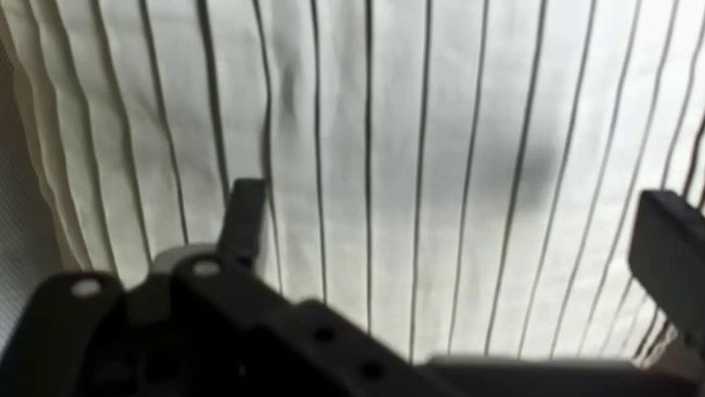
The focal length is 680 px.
1. How far does the surface at (1, 239) sit from the surface at (315, 305) in centimeters? Format: JSON
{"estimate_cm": 35.0}
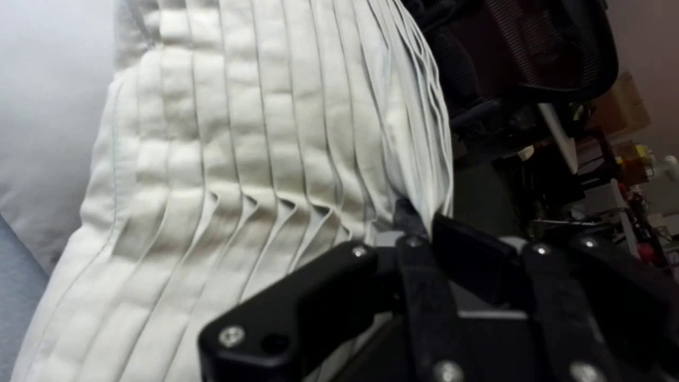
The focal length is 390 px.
2. How far does the surface at (410, 323) sit from the surface at (636, 227) in centimeters? Format: JSON
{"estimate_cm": 317.0}
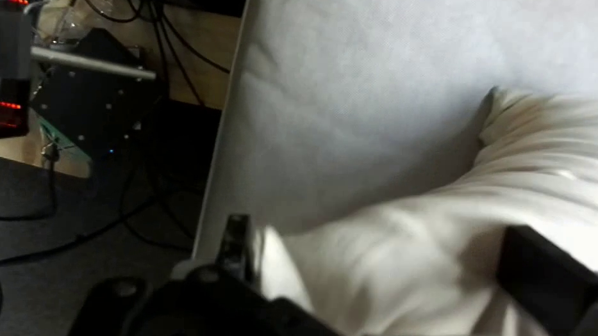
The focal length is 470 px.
3. How far does the surface at (84, 112) sit from the surface at (90, 197) in centimeters? Format: JSON
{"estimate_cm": 30.5}
